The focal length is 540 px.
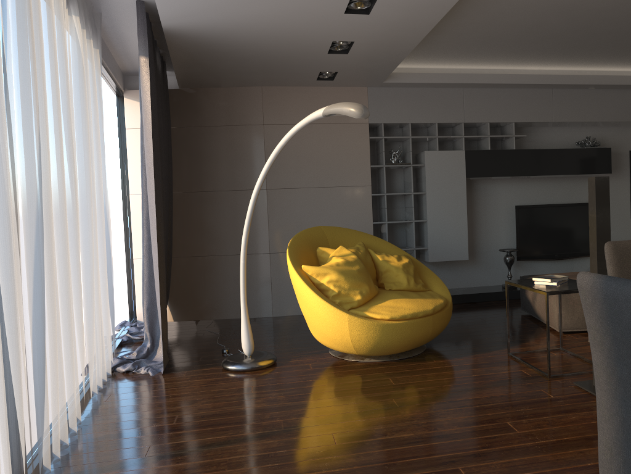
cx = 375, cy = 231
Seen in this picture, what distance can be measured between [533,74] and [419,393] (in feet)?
14.2

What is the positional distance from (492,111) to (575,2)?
2.17m

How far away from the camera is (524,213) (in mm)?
6778

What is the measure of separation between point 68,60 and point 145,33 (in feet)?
2.59

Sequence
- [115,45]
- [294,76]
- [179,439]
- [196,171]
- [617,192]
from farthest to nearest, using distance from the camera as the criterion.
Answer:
[617,192]
[196,171]
[294,76]
[115,45]
[179,439]

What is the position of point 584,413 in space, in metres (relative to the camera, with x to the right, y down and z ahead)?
(1.12, 0.97, 2.90)

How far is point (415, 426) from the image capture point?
110 inches

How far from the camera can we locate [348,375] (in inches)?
147

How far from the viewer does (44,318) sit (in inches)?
92.3

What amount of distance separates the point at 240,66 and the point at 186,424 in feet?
10.9

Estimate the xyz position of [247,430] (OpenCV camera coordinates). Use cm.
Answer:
(-67, 104, 284)

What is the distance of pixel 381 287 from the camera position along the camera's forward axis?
4643mm

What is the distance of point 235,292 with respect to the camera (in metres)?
5.91

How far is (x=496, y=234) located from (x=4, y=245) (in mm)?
5658

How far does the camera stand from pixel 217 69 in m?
5.10

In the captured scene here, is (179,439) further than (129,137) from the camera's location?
No

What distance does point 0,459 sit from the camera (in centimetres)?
182

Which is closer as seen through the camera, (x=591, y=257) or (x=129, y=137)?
(x=591, y=257)

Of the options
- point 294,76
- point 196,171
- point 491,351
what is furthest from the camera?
point 196,171

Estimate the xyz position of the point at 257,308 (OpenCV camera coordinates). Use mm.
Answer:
(-1288, 836, 5921)

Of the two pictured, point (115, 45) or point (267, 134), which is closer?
point (115, 45)

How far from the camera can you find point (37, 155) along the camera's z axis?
2.34 metres

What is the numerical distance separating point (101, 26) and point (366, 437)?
3554 millimetres
